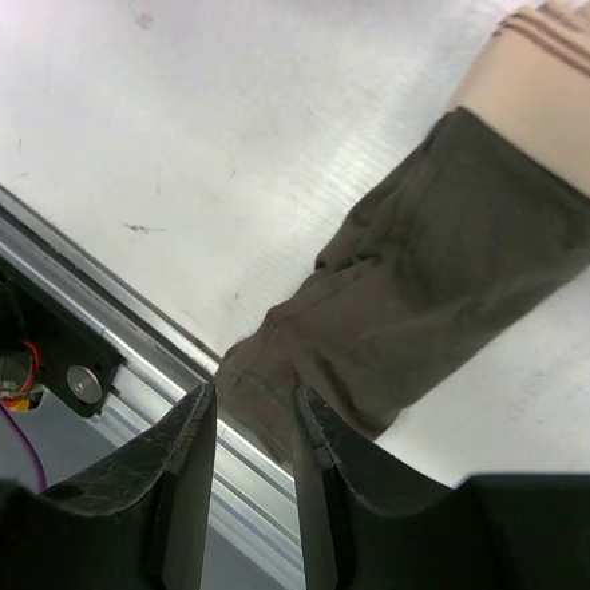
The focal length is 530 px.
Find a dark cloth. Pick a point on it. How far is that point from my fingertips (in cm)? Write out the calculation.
Where the fingertips would meet: pixel (243, 385), depth ≈ 14.9 cm
Dark cloth: pixel (472, 233), depth ≈ 18.7 cm
Ahead = object depth - fingertip depth = 18.7 - 14.9 = 3.8 cm
Right of the fingertips ≈ 8.1 cm
Down from the fingertips ≈ -4.9 cm
Straight-line distance = √(ahead² + right² + down²) = √(3.8² + 8.1² + (-4.9)²) = 10.2 cm
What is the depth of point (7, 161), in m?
0.330
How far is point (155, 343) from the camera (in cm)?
33.8
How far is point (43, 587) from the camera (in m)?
0.038
